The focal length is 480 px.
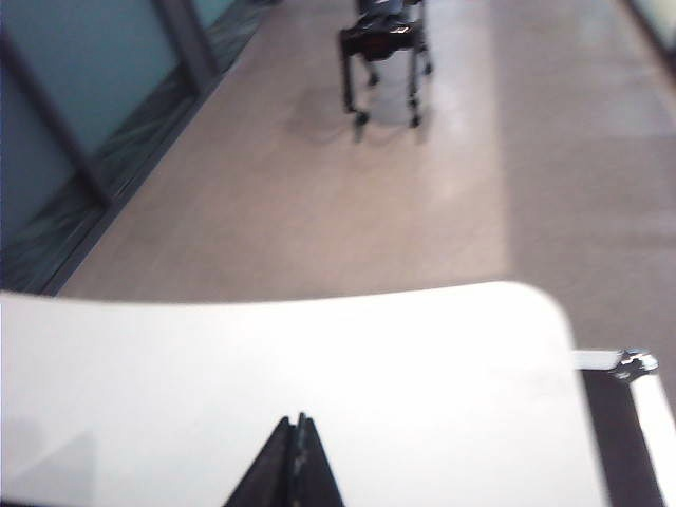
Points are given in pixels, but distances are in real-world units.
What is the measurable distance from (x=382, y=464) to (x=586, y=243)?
1.32m

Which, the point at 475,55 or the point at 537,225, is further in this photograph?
the point at 475,55

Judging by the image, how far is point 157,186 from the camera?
2.17 meters

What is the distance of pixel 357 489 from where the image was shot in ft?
1.11

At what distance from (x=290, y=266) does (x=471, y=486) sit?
132.9cm

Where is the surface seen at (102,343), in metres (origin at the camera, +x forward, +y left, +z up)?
(0.487, 0.243, -0.093)

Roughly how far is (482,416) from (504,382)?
0.113ft

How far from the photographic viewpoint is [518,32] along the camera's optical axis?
2.61m

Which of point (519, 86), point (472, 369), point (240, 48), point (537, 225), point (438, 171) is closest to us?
point (472, 369)

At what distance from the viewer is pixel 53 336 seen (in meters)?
0.51

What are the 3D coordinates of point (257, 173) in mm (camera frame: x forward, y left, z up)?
(2090, 378, 341)

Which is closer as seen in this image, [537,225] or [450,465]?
[450,465]

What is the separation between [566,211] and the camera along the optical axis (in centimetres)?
156.5

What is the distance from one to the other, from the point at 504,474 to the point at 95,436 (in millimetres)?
331

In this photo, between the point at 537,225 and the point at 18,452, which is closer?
the point at 18,452

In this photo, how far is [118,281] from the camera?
1.74 metres

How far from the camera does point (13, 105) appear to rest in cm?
159.7

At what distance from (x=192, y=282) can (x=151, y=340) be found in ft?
4.05

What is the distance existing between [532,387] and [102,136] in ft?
6.91

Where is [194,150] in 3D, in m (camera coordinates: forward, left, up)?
(2.343, 0.726, 0.494)

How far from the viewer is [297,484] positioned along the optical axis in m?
0.07

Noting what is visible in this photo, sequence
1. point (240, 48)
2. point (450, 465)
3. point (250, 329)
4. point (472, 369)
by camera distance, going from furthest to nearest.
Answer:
point (240, 48) > point (250, 329) > point (472, 369) > point (450, 465)

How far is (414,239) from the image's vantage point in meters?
1.61
